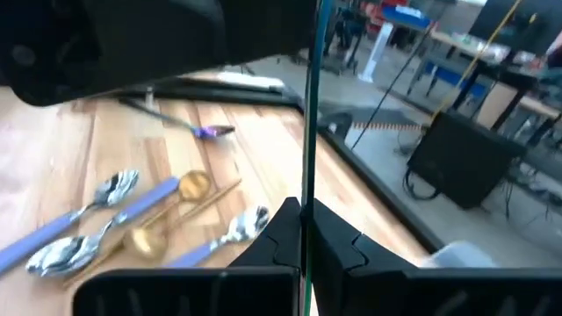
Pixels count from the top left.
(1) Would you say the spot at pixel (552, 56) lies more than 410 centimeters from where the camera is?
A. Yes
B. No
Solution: B
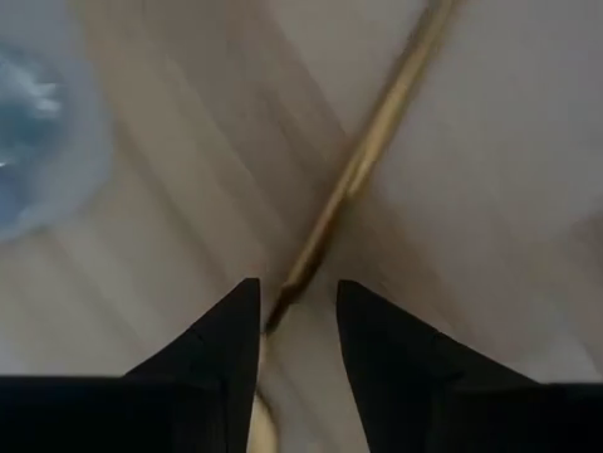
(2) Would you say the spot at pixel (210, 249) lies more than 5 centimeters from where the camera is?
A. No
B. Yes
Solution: B
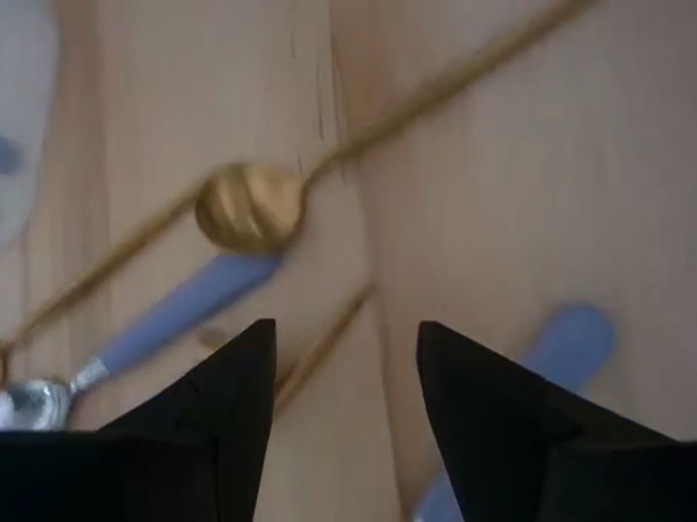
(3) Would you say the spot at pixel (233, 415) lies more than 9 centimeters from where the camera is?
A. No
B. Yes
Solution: A
